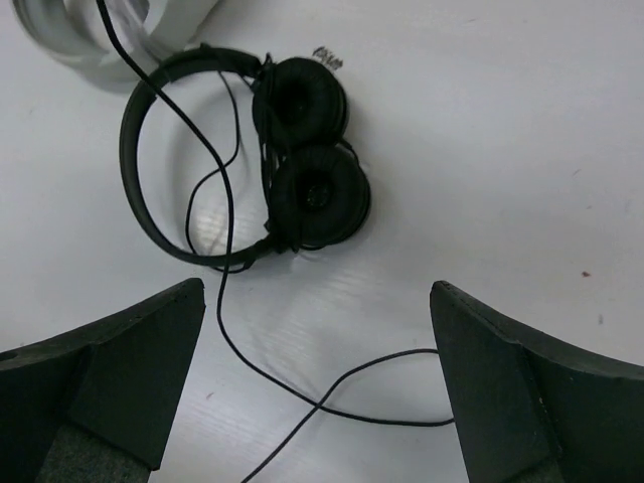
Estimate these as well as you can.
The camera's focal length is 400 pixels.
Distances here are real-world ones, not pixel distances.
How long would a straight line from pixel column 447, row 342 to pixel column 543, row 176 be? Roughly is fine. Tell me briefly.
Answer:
That's roughly 20 cm.
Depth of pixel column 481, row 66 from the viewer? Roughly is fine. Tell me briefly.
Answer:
About 30 cm.
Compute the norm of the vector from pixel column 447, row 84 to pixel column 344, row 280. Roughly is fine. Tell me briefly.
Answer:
roughly 17 cm
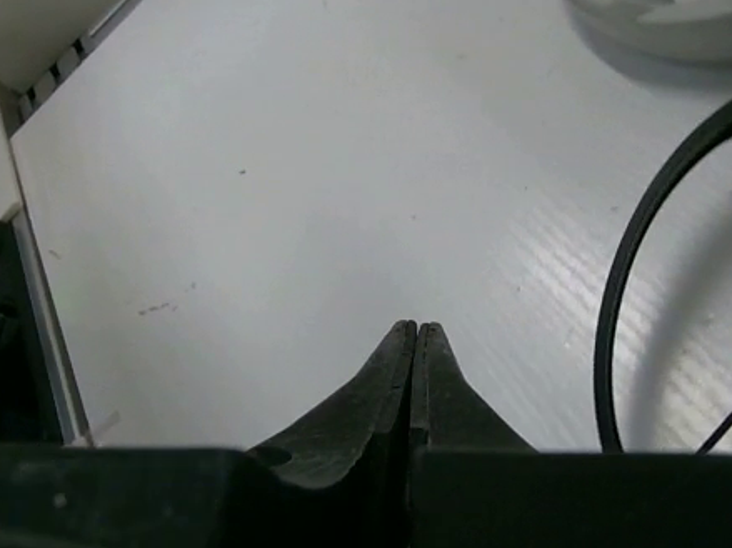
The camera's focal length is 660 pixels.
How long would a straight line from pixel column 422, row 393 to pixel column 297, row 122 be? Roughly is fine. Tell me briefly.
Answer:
That's roughly 29 cm.
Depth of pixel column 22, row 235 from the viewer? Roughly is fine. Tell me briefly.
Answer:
About 47 cm.
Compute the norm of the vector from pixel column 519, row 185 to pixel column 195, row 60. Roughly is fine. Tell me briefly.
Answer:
roughly 27 cm
